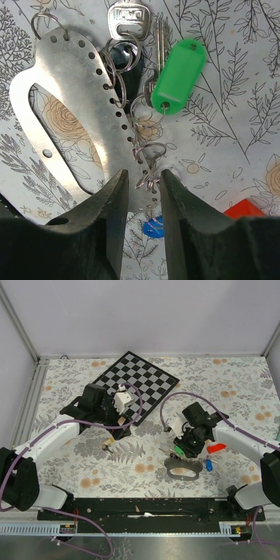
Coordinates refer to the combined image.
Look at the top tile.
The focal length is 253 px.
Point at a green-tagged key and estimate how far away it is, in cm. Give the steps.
Position in the image: (178, 76)
Endpoints: (162, 113), (196, 39)
Apparent size = √((196 - 162)² + (113 - 39)²) = 81 px
Actual size ≈ 4.8 cm
Distance from the camera = focal length · actual size / apparent size = 253 · 4.8 / 81 = 15.0 cm
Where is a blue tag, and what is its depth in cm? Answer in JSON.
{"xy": [152, 228], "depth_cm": 22.9}
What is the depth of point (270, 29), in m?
0.141
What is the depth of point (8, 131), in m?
0.193
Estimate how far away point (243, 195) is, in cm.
20.2
